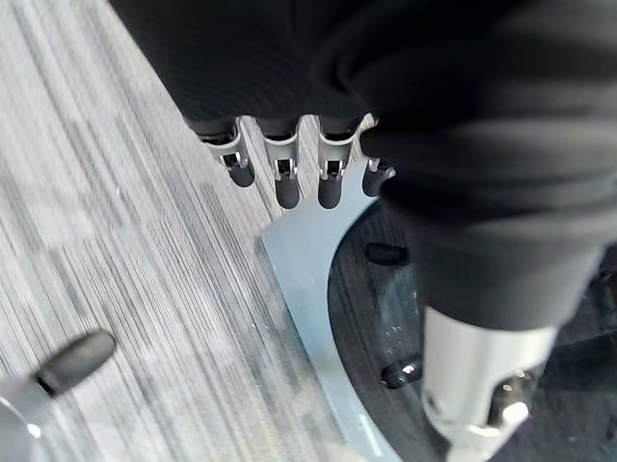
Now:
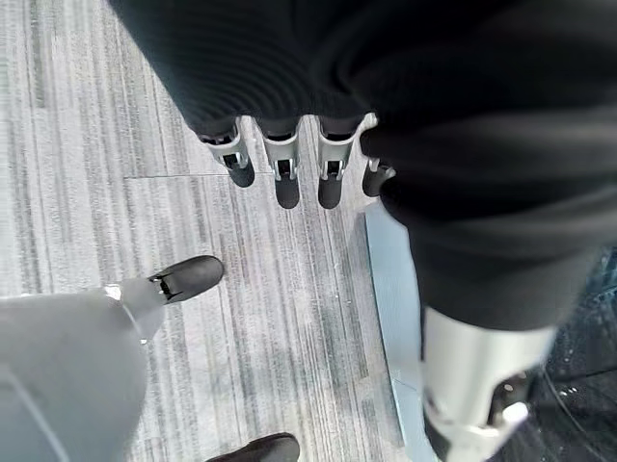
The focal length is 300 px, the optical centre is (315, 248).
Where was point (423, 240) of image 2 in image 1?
on the gripper
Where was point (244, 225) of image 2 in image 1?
[129, 285]
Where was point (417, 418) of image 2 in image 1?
[351, 418]
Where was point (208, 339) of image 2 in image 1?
[119, 418]
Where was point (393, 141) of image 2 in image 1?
on the gripper
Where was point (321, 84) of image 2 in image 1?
on the gripper
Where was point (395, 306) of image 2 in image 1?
[309, 322]
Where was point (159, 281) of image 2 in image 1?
[38, 378]
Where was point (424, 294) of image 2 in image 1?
on the gripper
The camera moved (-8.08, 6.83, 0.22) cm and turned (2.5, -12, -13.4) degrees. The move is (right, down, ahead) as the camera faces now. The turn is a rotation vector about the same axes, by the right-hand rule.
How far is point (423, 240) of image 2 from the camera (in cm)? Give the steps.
Same point in image 1: it moves with the camera, so can't triangulate
Depth: about 7.2 cm
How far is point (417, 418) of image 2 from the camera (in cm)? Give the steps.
Same point in image 1: (351, 418)
Lens distortion: small
Corrected for the turn = (351, 418) rotated by (-2.5, 12, 13.4) degrees = (373, 454)
Shift in x = 373 - 417 = -44 px
Pixels from centre = 373 - 315 = 58 px
Depth = (focal length * move right - pixels from centre * move ahead) / shift = (300 * (-8.08) - 58 * 0.22) / (-44) = (-2424 - 12.76) / (-44) = -2436.76 / (-44) = 55.4 cm
